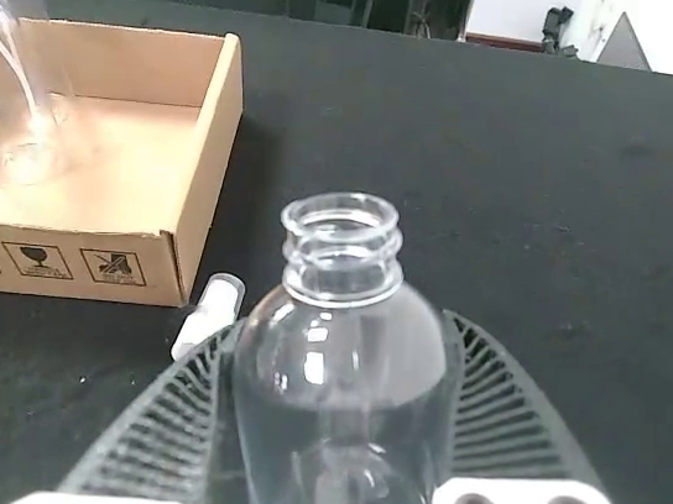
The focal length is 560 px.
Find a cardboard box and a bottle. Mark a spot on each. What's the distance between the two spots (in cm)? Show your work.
Cardboard box: at (114, 232), depth ≈ 21.3 cm
Bottle: at (343, 382), depth ≈ 9.6 cm
Gap in the image plane ≈ 8.9 cm
Depth gap = 21.3 − 9.6 = 11.7 cm
Distance = √(gap in the image plane² + depth gap²) = √(8.9² + 11.7²) = 14.7 cm
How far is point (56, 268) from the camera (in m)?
0.23
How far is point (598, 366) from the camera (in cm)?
24.4
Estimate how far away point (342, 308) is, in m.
0.10
